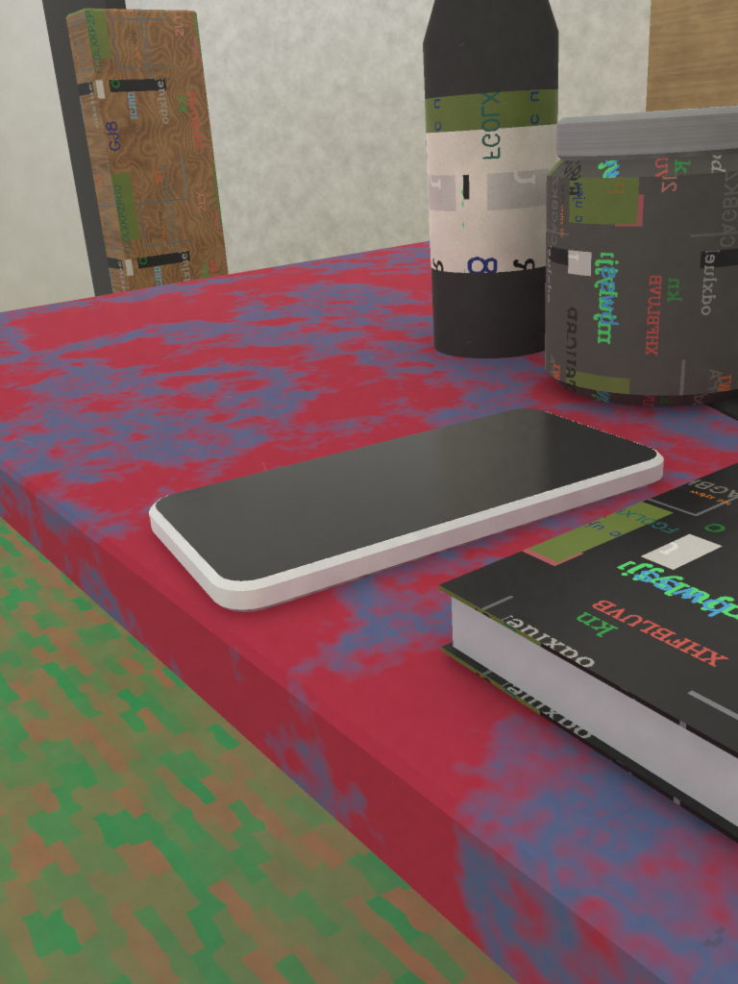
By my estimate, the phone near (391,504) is 24.6 cm from the camera.
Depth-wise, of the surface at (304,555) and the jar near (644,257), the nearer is the surface at (304,555).
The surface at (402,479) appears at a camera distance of 26.3 cm.
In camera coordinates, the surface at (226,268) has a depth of 170.3 cm.
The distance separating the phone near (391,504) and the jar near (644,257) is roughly 13.8 cm.
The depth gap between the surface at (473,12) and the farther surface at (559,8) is 303.8 cm.
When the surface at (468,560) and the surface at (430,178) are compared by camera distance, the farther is the surface at (430,178).
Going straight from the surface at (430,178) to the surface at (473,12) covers 7.0 cm.
